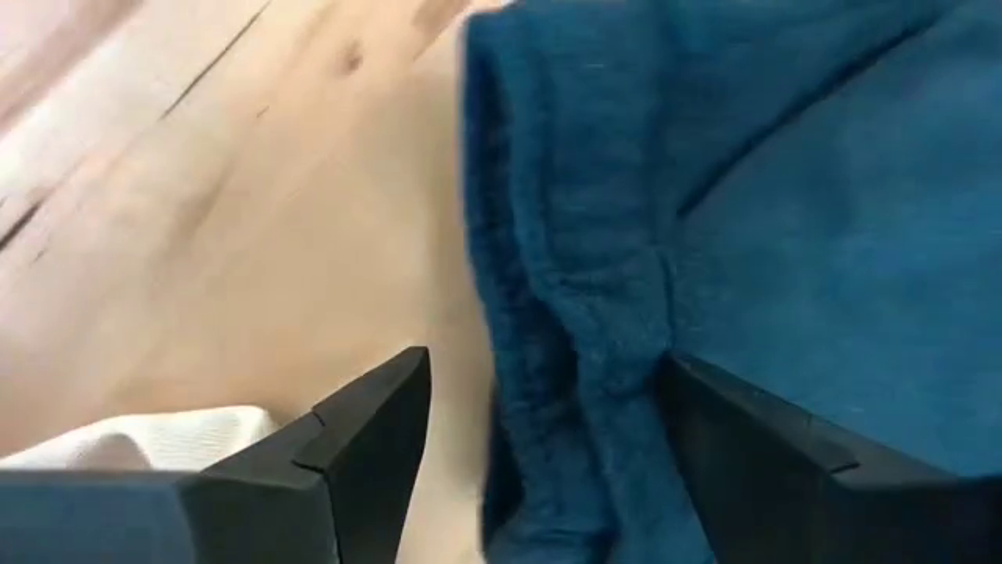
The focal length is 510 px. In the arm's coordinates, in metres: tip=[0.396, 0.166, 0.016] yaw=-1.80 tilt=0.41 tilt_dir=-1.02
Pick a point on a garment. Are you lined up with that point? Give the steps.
Garment: at (731, 165)
Where the gripper would land: (543, 370)
Gap right in the picture ≈ 0.056 m
Gap up in the picture ≈ 0.050 m
Picture right, in the arm's axes = (cos(yaw), sin(yaw)) = (cos(-1.80), sin(-1.80)) = (-0.227, -0.974)
Picture up, in the arm's axes = (-sin(yaw), cos(yaw)) = (0.974, -0.227)
Move = gap right × picture right + gap up × picture up = 0.056 × (-0.227, -0.974) + 0.050 × (0.974, -0.227) = (0.036, -0.066) m
New position = tip + move = (0.396, 0.166) + (0.036, -0.066) = (0.432, 0.100) m
Distance to move = √(0.036² + (-0.066)²) = 0.075 m
Lined up (within 0.02 m)? 0.075 ≥ 0.02, so no
